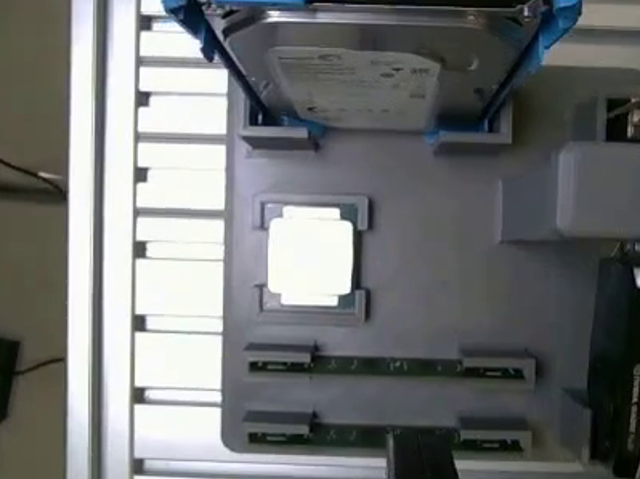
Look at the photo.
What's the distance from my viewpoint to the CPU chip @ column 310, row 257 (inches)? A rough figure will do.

12 inches.

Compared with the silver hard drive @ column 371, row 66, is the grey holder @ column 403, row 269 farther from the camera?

yes

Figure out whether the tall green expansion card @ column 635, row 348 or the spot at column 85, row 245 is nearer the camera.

The tall green expansion card @ column 635, row 348 is nearer the lens.

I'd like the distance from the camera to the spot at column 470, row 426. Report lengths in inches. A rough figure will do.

I'd say 12 inches.

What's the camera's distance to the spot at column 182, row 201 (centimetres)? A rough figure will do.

Maybe 35 centimetres.

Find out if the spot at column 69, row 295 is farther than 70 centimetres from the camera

no

